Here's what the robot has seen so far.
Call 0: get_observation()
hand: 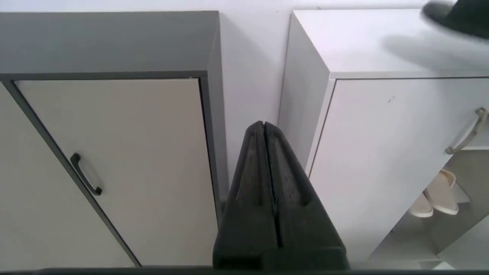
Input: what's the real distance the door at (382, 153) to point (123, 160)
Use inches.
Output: about 17.2 in
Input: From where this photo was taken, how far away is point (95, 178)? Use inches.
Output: about 18.1 in
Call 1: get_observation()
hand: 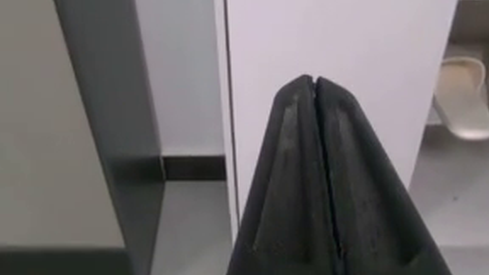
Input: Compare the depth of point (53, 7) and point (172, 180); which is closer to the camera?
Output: point (53, 7)
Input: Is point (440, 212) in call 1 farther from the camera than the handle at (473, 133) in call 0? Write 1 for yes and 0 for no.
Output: 1
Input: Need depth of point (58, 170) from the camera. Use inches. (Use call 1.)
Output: about 30.5 in
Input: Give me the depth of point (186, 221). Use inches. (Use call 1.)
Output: about 43.5 in
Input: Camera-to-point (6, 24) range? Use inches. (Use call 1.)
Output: about 24.0 in
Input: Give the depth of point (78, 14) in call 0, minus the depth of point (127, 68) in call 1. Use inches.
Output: -14.3 in
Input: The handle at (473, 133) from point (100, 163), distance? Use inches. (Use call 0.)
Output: about 23.8 in
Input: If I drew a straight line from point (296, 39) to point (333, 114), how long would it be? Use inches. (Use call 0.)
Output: about 8.5 in
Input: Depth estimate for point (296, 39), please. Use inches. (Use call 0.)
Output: about 19.5 in
